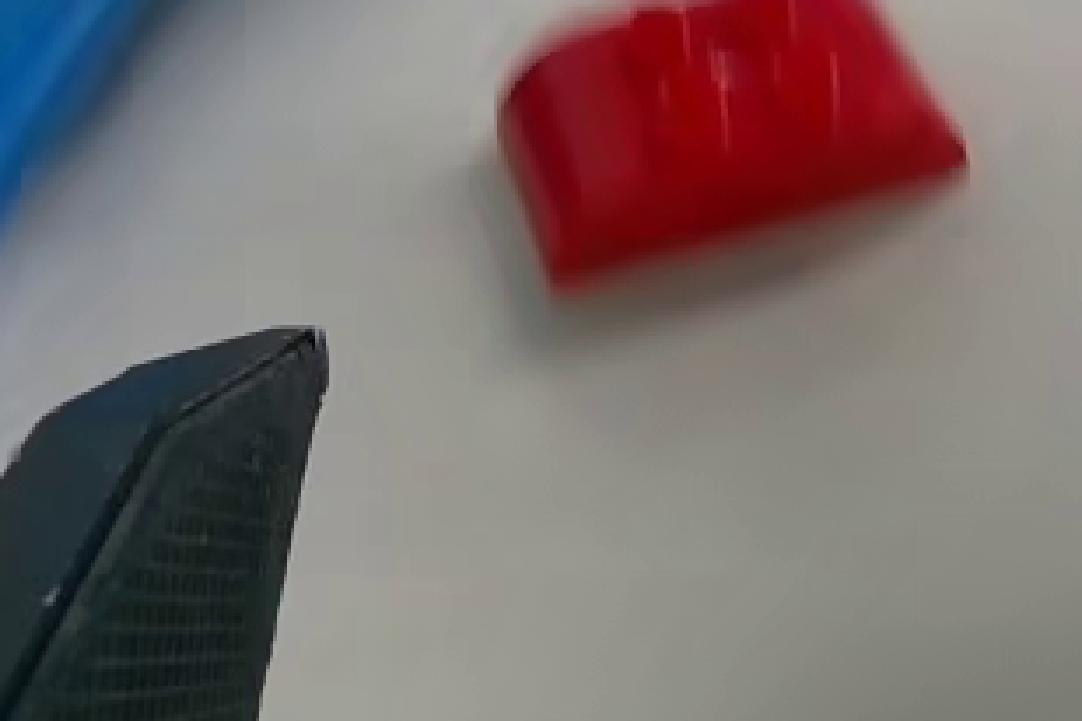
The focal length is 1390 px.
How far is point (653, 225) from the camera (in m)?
0.186
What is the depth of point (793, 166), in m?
0.187
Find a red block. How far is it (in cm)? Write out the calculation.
Position in the image: (712, 117)
Opposite edges: (513, 171), (903, 58)
Apparent span = √((903 - 513)² + (171 - 58)²) = 406 px
Physical span ≈ 5.7 cm
Depth = focal length · physical span / apparent span = 1390 · 5.7 / 406 = 19.5 cm
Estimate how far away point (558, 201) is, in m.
0.187
